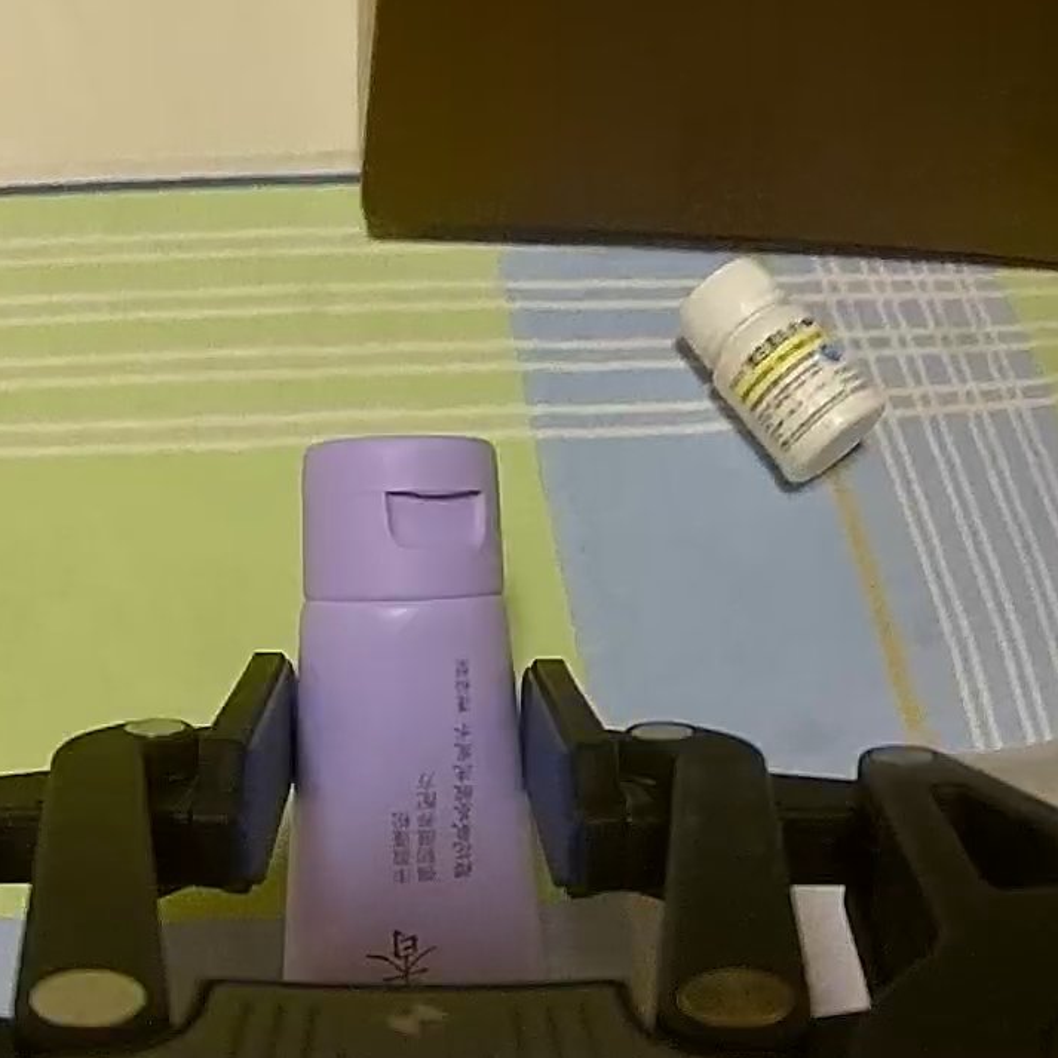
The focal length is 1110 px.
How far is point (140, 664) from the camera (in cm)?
20.9
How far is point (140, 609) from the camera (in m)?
0.215
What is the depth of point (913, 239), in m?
0.274
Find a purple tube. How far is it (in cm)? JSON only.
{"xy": [413, 834], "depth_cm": 12.9}
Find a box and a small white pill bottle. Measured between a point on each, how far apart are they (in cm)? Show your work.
Box: at (693, 11), depth ≈ 20.6 cm
Small white pill bottle: at (800, 399), depth ≈ 22.8 cm
Offset across the image ≈ 8.2 cm
Depth offset = 22.8 - 20.6 = 2.2 cm
Distance = √(offset across the image² + depth offset²) = √(8.2² + 2.2²) = 8.5 cm
